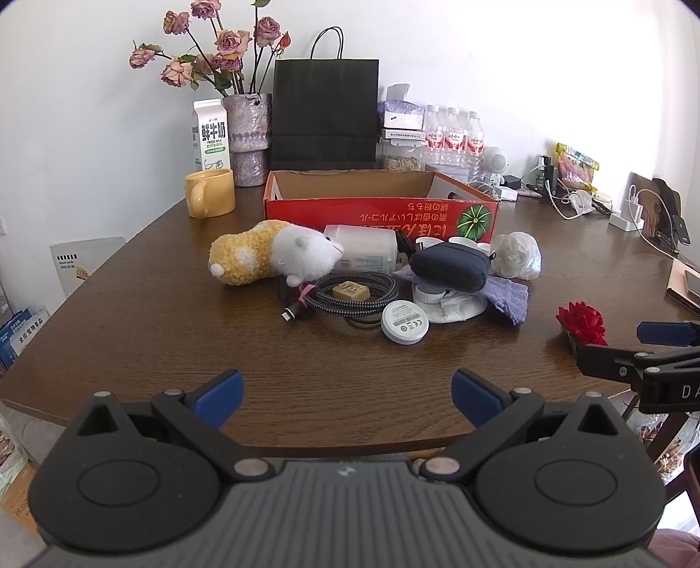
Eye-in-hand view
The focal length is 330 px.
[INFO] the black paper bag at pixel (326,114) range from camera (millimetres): 691
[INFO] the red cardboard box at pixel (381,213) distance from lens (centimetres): 40
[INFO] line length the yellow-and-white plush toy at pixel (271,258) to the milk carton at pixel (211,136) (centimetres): 52
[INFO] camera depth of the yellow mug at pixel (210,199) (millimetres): 531
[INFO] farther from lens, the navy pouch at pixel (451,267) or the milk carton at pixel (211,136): milk carton
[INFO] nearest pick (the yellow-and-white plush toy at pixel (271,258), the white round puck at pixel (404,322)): white round puck
